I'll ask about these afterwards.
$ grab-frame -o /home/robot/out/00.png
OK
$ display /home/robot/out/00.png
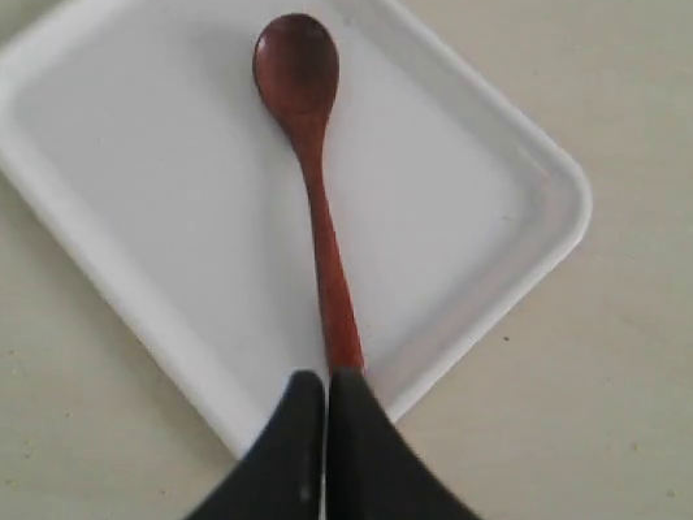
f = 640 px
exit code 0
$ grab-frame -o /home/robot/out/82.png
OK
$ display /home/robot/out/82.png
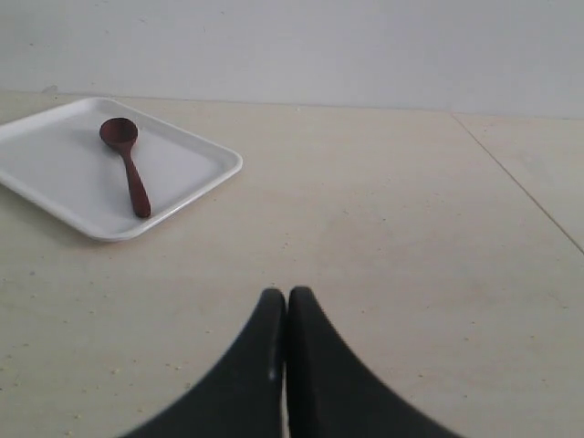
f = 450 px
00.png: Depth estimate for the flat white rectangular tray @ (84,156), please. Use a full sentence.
Looking through the camera, the flat white rectangular tray @ (84,156) is about 31.1 cm away.
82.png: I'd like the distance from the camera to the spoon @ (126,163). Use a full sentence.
The spoon @ (126,163) has a depth from the camera of 48.0 cm.
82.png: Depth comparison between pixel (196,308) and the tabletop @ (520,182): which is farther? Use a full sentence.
Of pixel (196,308) and the tabletop @ (520,182), the more distant from the viewpoint is the tabletop @ (520,182).
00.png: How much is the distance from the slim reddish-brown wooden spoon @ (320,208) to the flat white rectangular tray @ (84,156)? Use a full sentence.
Taking depth into account, the slim reddish-brown wooden spoon @ (320,208) and the flat white rectangular tray @ (84,156) are 11.9 cm apart.
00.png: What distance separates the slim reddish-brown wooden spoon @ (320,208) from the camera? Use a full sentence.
Measured from the camera, the slim reddish-brown wooden spoon @ (320,208) is 29.9 cm away.
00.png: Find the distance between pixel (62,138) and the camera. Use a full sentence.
The camera sees pixel (62,138) at a depth of 31.3 cm.
